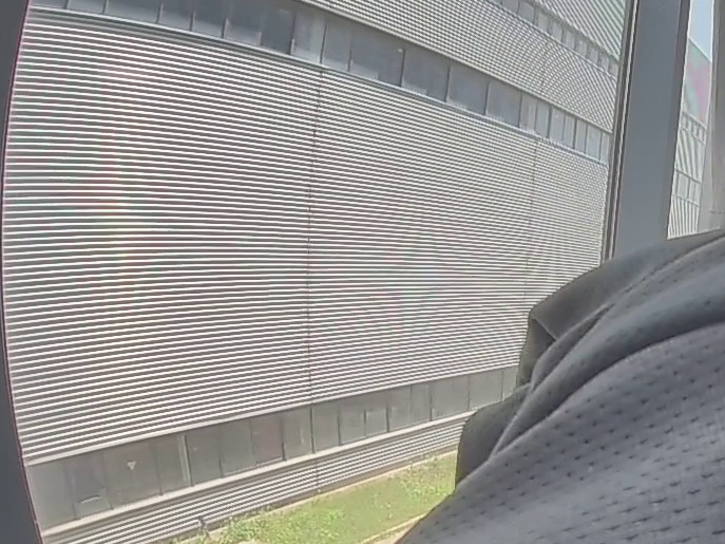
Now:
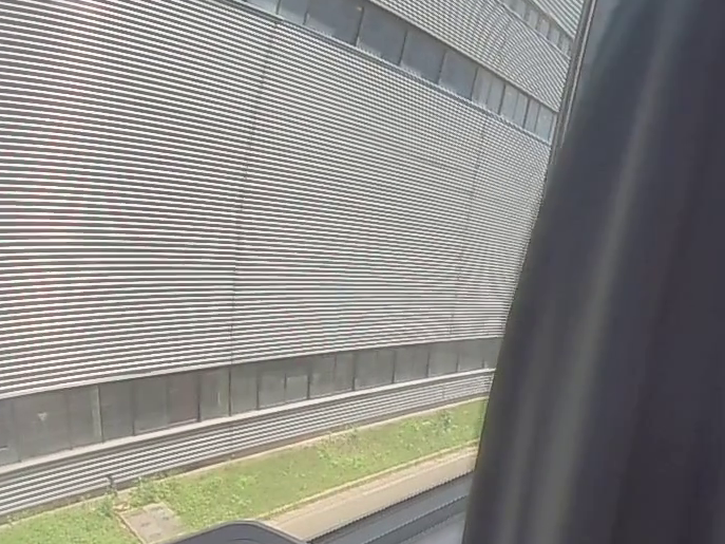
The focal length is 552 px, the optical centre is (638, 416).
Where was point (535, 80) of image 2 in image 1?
[581, 102]
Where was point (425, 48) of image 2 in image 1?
[469, 81]
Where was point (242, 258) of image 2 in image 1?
[313, 298]
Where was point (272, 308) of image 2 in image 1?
[346, 353]
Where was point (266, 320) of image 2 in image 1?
[341, 365]
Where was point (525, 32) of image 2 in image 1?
[565, 55]
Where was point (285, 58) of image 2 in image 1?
[334, 103]
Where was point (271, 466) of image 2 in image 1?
[357, 499]
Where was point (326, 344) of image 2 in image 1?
[402, 384]
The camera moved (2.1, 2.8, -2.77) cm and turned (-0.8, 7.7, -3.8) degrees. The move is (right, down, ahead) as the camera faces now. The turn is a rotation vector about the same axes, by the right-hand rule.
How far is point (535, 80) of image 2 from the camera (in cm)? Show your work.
In image 1: (581, 102)
Lens distortion: too large to triangulate
Depth by eye ≈ 137.2 cm
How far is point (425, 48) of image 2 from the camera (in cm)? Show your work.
In image 1: (469, 81)
Lens distortion: too large to triangulate
Depth by eye ≈ 98.3 cm
